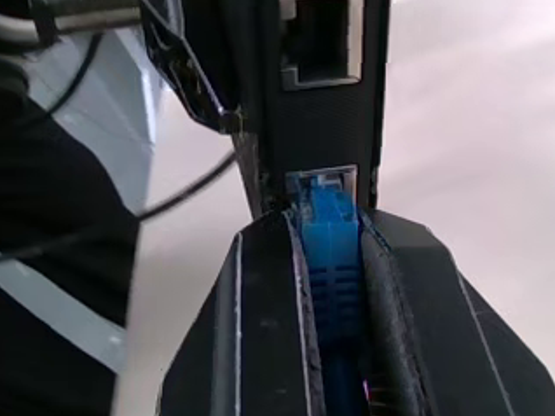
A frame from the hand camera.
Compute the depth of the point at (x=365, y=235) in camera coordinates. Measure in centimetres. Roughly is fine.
about 9 cm
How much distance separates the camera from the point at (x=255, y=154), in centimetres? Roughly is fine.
about 11 cm
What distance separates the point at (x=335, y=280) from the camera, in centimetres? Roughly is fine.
about 8 cm
